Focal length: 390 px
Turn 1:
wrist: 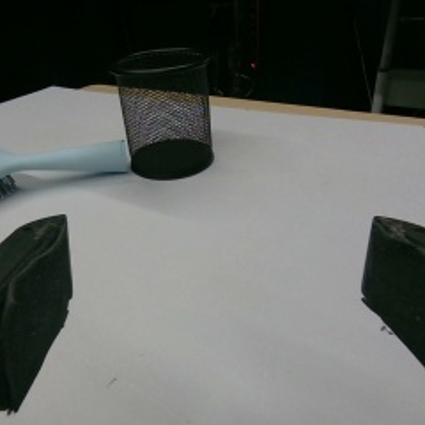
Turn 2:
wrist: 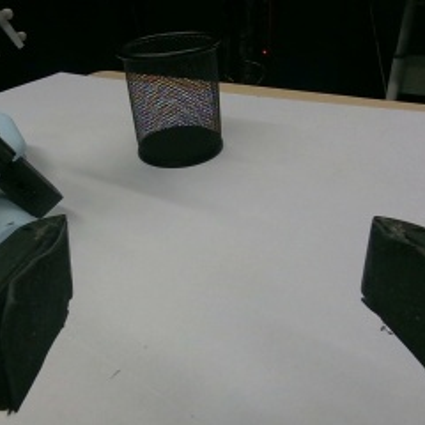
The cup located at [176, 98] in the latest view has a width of 8 centimetres.
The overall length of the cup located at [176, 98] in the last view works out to 12 centimetres.
